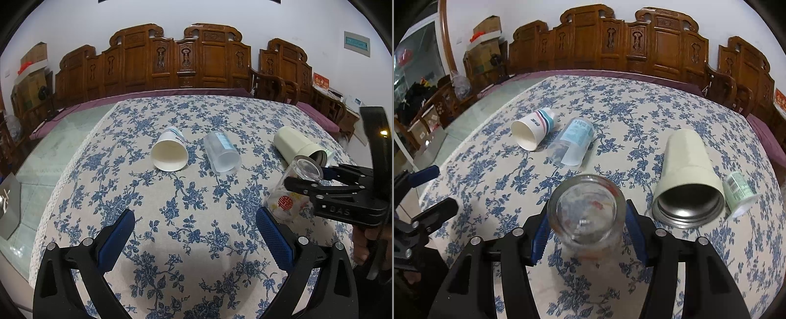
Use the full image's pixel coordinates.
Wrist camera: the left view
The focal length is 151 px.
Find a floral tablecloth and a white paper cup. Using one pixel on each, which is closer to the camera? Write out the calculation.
Floral tablecloth: at (196, 201), depth ≈ 24.4 cm
White paper cup: at (169, 153), depth ≈ 27.3 cm
Compare the depths: 24.4 < 27.3
Closer to the camera: floral tablecloth
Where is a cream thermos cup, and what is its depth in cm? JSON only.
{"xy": [300, 145], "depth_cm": 25.2}
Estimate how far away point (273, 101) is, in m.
0.691
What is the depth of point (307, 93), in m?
1.176
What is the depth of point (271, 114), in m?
0.542
